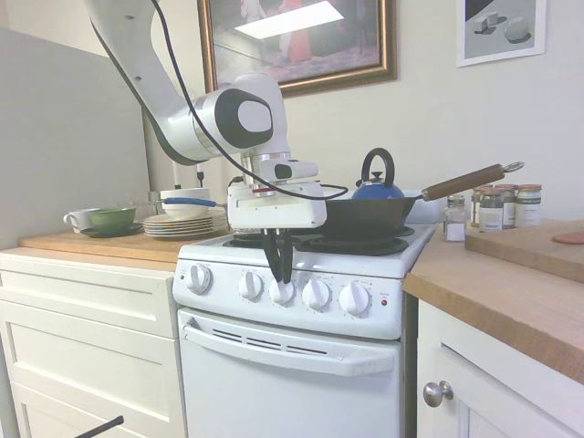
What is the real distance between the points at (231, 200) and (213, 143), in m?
0.17
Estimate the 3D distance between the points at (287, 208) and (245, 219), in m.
0.10
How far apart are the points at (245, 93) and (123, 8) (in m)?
0.17
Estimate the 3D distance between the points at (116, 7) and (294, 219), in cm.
36.1
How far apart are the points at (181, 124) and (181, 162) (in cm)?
7.5
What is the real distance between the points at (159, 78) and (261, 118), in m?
0.16
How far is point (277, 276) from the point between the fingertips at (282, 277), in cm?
1.1
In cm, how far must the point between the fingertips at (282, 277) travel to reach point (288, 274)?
1.3
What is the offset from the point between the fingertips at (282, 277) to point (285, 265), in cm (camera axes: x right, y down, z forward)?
0.5, -2.5, -1.5
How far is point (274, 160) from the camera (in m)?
0.58
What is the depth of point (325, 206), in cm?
58.4
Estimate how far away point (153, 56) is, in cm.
52.7
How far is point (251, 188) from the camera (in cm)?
63.3
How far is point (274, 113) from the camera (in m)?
0.58
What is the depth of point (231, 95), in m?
0.50
